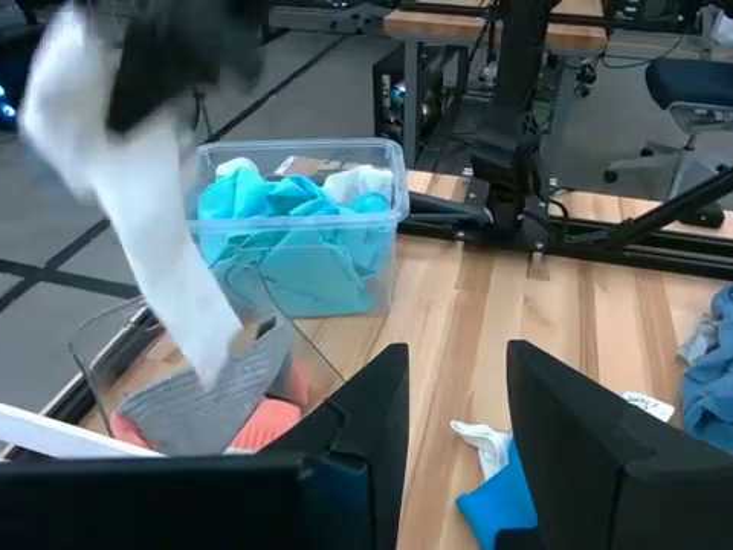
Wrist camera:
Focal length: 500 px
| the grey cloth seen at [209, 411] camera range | 41.2 cm |
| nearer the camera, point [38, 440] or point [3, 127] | point [38, 440] |
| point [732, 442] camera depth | 41.8 cm |
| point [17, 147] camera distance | 288.7 cm |
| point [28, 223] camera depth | 227.9 cm |
